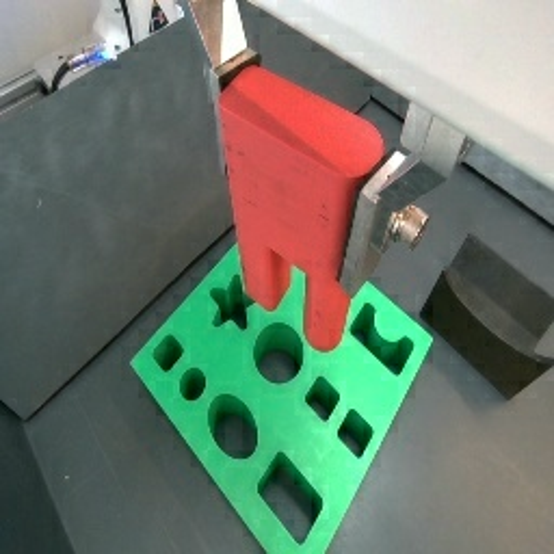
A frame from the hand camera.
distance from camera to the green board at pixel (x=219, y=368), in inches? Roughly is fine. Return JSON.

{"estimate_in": 14}

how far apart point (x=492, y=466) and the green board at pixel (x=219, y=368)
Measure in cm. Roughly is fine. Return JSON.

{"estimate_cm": 30}

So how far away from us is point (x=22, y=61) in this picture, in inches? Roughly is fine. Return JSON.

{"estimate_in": 27}

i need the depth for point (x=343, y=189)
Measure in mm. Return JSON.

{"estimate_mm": 111}

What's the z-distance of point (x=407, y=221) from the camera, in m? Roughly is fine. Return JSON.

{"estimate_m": 0.11}

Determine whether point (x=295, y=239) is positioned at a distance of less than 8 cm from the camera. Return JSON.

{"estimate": false}

